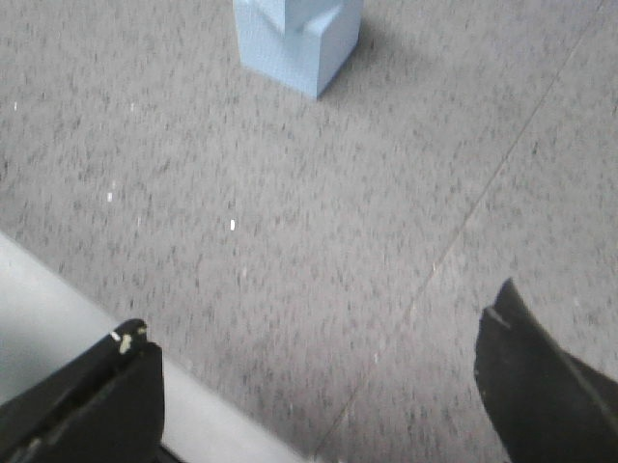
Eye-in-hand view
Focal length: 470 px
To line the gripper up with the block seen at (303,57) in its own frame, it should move 3 mm to the left and 63 mm up.
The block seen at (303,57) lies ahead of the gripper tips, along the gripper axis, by 202 mm.
